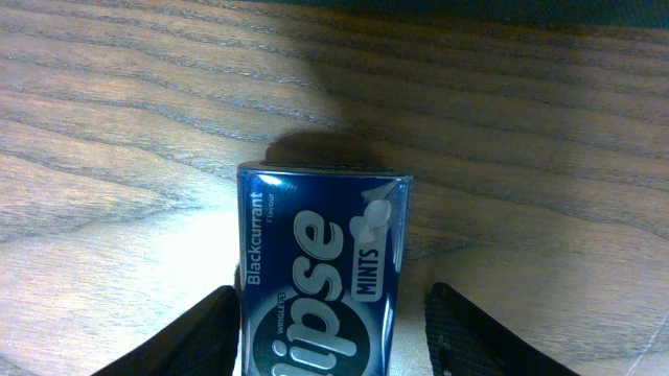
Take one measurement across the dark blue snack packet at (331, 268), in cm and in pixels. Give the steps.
Physical size: about 3.5 cm
Opposite edges: (240, 268), (399, 268)
Apparent size = 399 - 240 = 159 px
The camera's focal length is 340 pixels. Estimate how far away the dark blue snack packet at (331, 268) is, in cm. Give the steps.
Distance from the camera = focal length * physical size / apparent size = 340 * 3.5 / 159 = 7.5 cm
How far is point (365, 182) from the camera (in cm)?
7.1
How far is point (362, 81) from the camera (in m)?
0.092
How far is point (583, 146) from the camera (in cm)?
9.0
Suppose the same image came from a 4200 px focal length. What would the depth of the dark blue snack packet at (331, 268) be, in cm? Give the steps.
Distance from the camera = focal length * physical size / apparent size = 4200 * 3.5 / 159 = 92.5 cm
